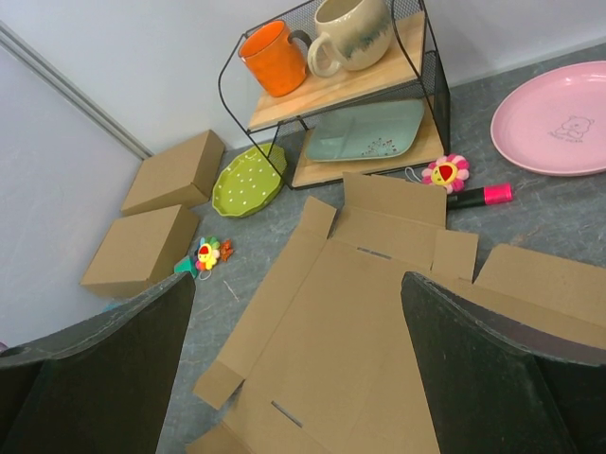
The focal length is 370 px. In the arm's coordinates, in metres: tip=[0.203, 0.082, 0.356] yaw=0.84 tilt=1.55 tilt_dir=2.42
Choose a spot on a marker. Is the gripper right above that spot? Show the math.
Marker: pixel (490, 194)
Spot straight below the gripper: (466, 426)
Gap right in the picture: about 0.109 m
Gap up in the picture: about 0.265 m
Picture right, in the arm's axes = (cos(yaw), sin(yaw)) = (cos(0.84), sin(0.84)) = (0.667, 0.745)
Picture up, in the arm's axes = (-sin(yaw), cos(yaw)) = (-0.745, 0.667)
Move = gap right * picture right + gap up * picture up = 0.109 * (0.667, 0.745) + 0.265 * (-0.745, 0.667) = (-0.125, 0.258) m
Target = tip + move = (0.203, 0.082) + (-0.125, 0.258) = (0.078, 0.340) m
Distance to move = sqrt((-0.125)^2 + 0.258^2) = 0.287 m
Lined up (within 0.02 m)? 0.287 >= 0.02, so no
